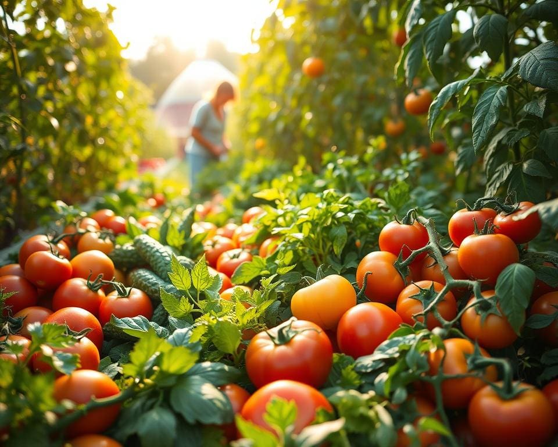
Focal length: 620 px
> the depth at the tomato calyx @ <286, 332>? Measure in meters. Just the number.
0.674
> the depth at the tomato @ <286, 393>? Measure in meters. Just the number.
0.601
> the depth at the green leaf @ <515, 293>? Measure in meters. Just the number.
0.630
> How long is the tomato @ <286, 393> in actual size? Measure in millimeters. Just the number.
81
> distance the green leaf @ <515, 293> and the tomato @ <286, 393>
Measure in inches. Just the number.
10.0
